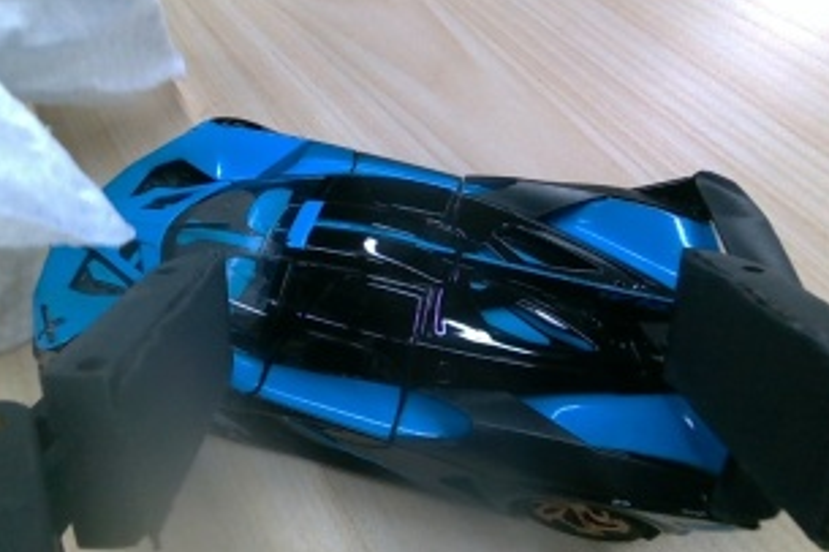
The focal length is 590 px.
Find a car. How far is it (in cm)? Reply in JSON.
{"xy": [449, 303], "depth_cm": 10.1}
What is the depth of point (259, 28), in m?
0.21
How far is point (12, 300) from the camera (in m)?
0.13
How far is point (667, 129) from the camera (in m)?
0.18
